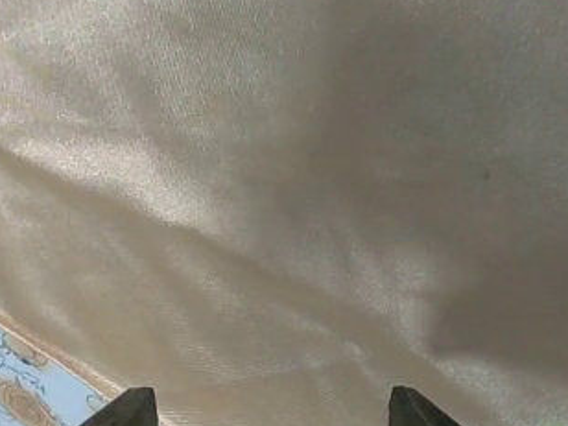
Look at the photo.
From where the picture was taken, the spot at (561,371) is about 0.146 meters away.
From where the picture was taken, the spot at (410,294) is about 0.154 meters away.
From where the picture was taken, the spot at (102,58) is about 0.160 meters away.
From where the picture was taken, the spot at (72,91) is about 0.169 meters away.
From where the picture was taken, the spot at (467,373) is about 0.158 meters away.
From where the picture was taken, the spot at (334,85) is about 0.138 meters away.
